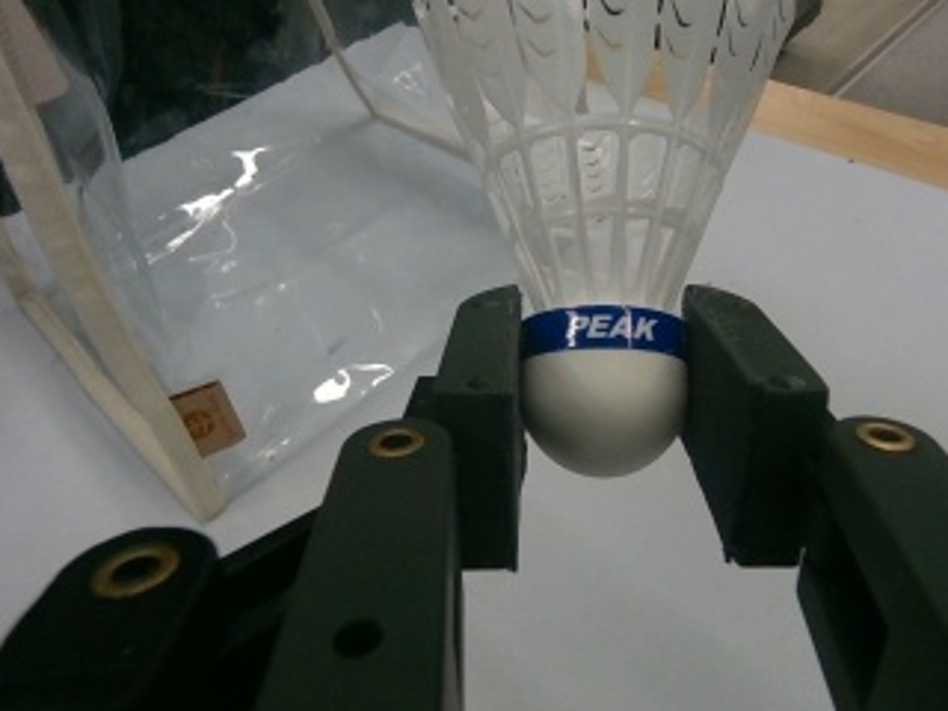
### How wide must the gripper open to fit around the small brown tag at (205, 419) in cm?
approx. 1.6 centimeters

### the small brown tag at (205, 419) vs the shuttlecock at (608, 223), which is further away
the small brown tag

